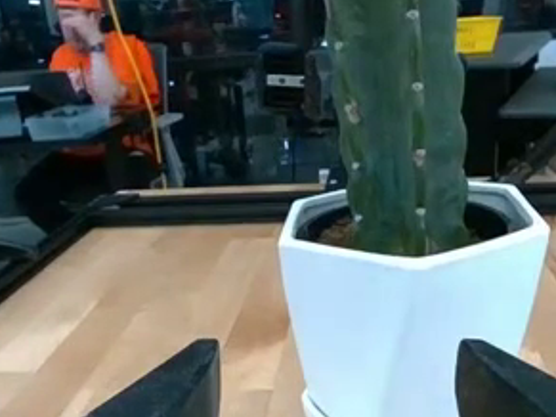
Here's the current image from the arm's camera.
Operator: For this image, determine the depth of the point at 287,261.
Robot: 0.32 m
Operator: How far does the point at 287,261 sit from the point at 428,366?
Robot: 0.09 m
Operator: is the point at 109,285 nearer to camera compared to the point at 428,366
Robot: No
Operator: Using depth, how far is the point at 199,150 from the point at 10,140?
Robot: 1.41 m
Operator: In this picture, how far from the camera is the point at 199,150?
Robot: 3.39 m
